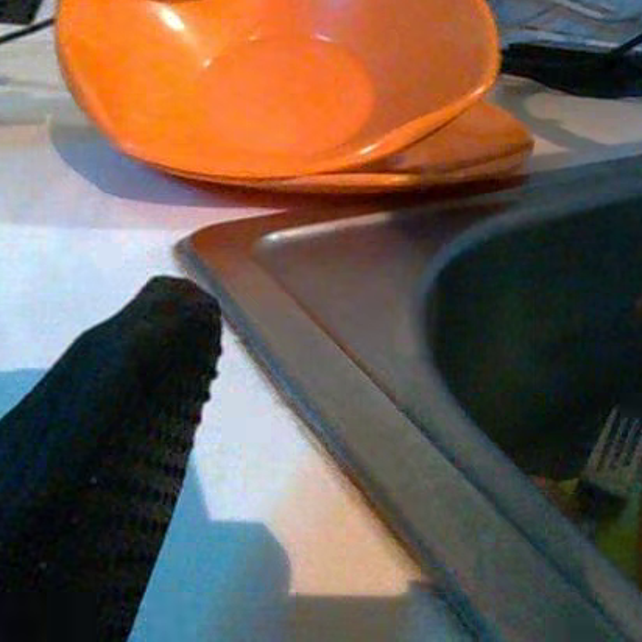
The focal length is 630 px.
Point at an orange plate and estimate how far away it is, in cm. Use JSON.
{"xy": [338, 38], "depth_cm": 34.4}
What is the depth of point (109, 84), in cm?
27.9
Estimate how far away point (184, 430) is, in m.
0.086
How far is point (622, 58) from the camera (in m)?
0.528
